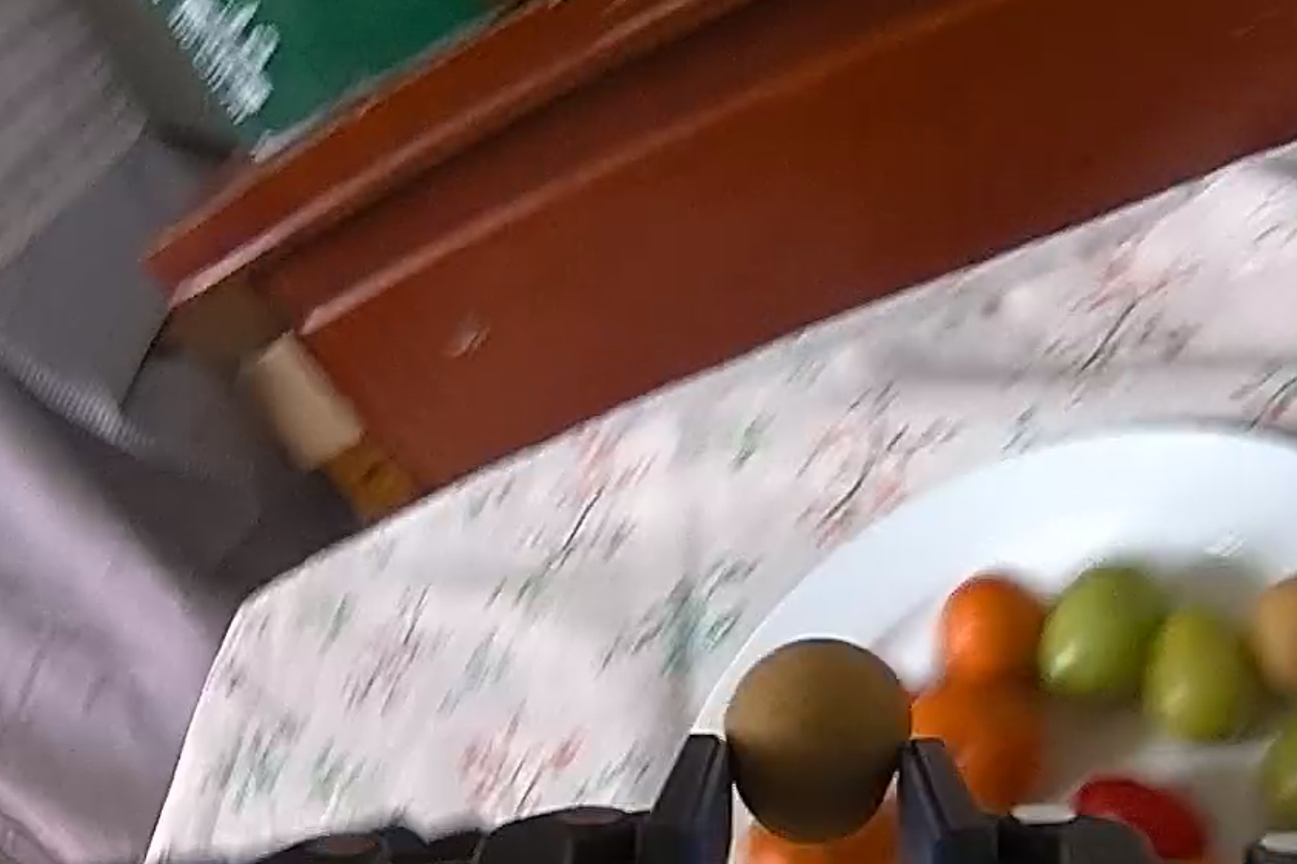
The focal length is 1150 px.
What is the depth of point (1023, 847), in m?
0.100
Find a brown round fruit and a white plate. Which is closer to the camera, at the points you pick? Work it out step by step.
Brown round fruit: pixel (818, 713), depth ≈ 14.2 cm
White plate: pixel (1220, 512), depth ≈ 28.1 cm
Compare the depths: 14.2 < 28.1
Closer to the camera: brown round fruit
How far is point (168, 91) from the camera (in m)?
0.736
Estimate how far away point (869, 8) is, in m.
0.333
